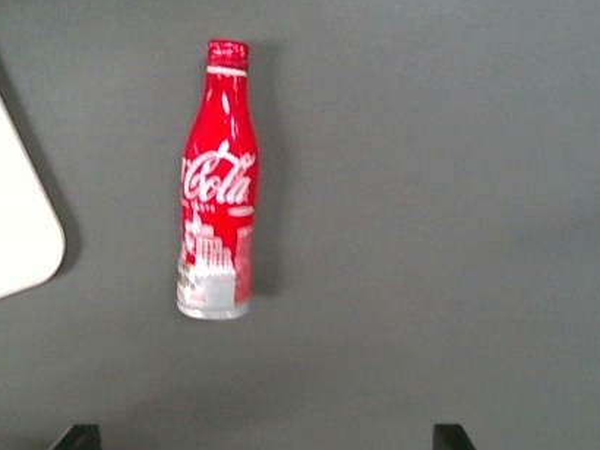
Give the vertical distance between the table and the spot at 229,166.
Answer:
49 mm
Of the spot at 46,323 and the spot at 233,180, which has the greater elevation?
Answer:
the spot at 233,180
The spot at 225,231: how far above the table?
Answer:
48 mm
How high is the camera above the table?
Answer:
414 mm
